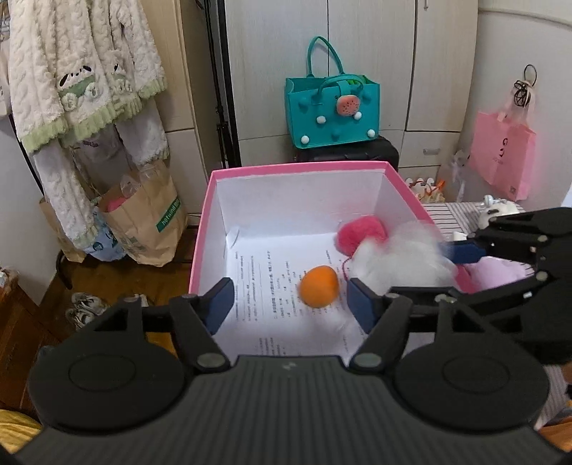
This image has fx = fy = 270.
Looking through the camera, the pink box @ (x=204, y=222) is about 23cm away.
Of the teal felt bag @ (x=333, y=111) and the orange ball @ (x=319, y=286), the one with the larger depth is the teal felt bag.
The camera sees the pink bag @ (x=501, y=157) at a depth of 75cm.
